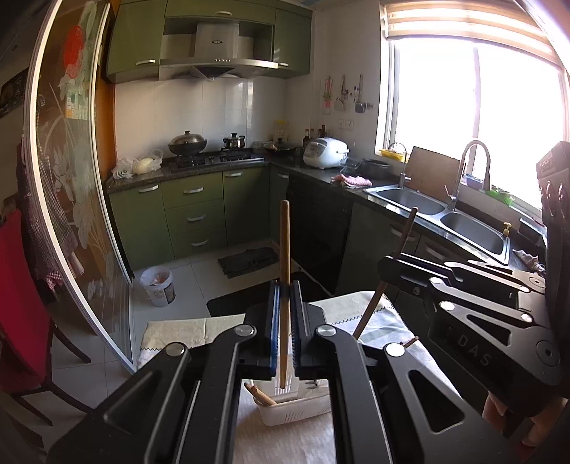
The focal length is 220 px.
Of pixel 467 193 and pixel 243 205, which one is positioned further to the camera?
pixel 243 205

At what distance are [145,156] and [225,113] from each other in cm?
83.5

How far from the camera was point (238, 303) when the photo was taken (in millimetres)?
1413

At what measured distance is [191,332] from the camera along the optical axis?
0.41m

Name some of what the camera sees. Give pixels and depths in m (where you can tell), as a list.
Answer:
- steel sink [443,218]: 0.842 m
- light wooden stick [284,257]
- white bucket [158,286]: 1.226 m
- rice cooker [326,152]: 1.413 m
- dark mat [249,261]: 1.806 m
- white slotted basket [296,408]: 0.195 m

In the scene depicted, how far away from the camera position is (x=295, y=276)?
164.8cm

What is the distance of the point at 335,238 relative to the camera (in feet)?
4.11

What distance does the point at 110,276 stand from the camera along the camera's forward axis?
0.98 metres

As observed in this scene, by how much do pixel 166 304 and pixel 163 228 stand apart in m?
0.56

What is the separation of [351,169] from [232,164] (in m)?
0.86

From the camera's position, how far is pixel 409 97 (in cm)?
117.8

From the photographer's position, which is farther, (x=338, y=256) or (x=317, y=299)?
(x=317, y=299)

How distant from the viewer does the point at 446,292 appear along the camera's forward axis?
3.51 inches

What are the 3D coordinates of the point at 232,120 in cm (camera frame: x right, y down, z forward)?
(-49.9, -107.2, 188.2)

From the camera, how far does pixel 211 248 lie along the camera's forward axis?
5.837ft

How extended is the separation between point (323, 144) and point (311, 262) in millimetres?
826

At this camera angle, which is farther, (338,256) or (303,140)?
(303,140)

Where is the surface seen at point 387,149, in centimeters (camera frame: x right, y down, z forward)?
(74.7, -59.9, 140.7)
